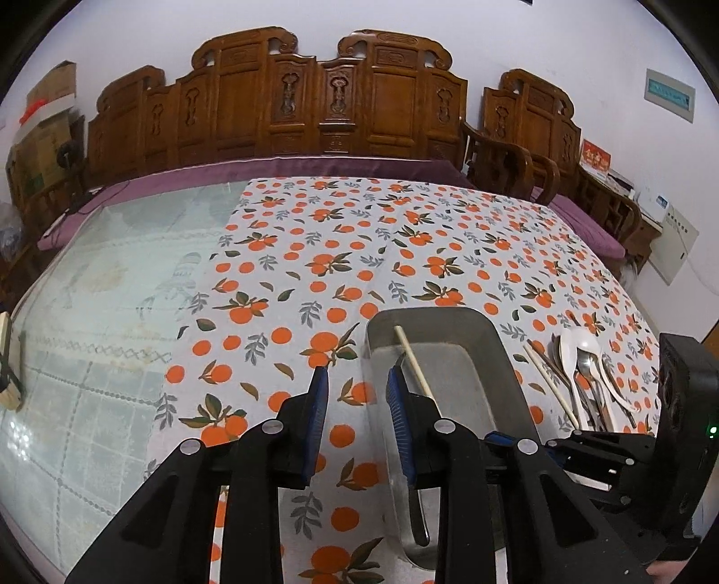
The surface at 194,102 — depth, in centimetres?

86 cm.

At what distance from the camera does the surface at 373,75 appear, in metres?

0.90 m.

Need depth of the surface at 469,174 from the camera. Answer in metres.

1.00 m.

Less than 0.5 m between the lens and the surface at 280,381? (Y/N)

Y.

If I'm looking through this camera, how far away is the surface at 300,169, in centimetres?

93 cm.

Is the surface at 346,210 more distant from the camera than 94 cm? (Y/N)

N.

